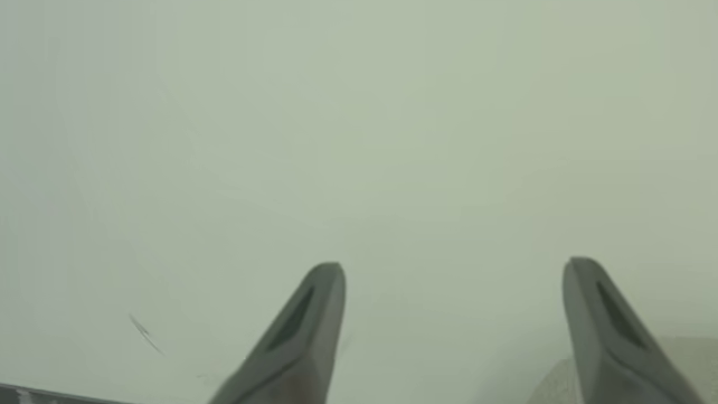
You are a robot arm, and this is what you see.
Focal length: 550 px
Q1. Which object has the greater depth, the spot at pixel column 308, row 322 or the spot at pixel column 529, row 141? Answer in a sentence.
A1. The spot at pixel column 529, row 141 is more distant.

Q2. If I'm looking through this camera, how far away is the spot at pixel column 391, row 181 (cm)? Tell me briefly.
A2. About 53.7 cm.

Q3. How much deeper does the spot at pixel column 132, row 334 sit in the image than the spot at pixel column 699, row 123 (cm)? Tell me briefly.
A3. Close to 24.8 cm.

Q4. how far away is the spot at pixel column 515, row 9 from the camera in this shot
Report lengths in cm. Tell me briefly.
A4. 45.2 cm.

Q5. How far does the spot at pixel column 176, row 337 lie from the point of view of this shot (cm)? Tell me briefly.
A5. About 68.1 cm from the camera.

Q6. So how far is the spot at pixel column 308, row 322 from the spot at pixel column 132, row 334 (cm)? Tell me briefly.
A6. approx 67.4 cm

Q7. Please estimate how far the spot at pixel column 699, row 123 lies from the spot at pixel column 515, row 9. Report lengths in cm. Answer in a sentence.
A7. It's about 18.3 cm.

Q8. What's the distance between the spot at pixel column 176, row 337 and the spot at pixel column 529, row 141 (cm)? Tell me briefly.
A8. Roughly 46.9 cm in a straight line.

